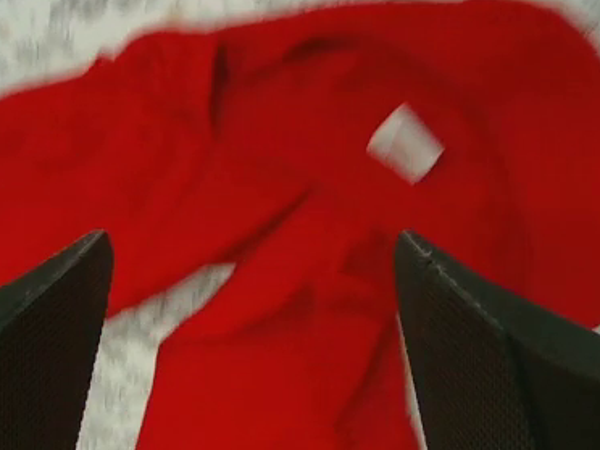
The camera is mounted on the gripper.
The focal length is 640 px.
the white label @ (x=402, y=144) or the red cloth @ (x=208, y=147) nearer to camera Answer: the white label
In this image, is the white label @ (x=402, y=144) narrower than 1 cm? Yes or no? Answer: no
